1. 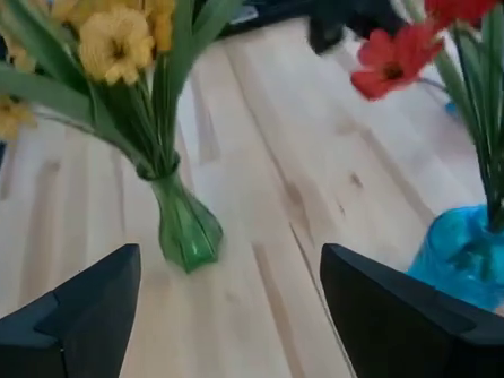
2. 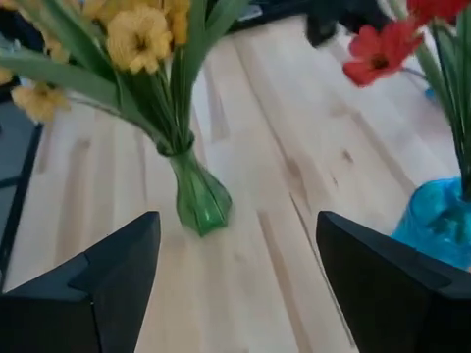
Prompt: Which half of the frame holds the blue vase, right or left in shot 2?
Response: right

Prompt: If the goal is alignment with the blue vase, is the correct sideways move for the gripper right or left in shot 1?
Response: right

